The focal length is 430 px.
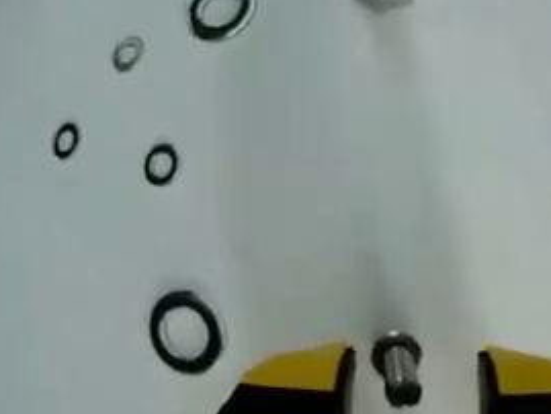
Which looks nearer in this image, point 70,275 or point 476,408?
point 476,408

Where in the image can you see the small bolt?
[398,361]

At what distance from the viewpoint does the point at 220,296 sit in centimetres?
17.7

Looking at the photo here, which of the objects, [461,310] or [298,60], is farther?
[298,60]

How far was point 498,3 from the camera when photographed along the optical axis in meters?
0.17

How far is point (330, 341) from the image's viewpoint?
164 millimetres

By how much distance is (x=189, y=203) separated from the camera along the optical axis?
0.613 feet

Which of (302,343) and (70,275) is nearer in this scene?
(302,343)

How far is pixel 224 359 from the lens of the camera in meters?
0.17

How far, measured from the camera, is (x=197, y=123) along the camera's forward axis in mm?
192

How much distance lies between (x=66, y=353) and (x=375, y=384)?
148 millimetres

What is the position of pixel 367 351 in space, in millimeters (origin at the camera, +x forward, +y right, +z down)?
(160, 33, 56)

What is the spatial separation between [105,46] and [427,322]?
0.21m

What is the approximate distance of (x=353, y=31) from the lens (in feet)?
0.60

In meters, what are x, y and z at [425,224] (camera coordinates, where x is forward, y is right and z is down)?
(0.162, 0.058, 0.007)

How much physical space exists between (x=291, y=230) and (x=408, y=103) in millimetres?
72

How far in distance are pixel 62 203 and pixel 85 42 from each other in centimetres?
9.0

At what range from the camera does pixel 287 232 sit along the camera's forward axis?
6.87 inches
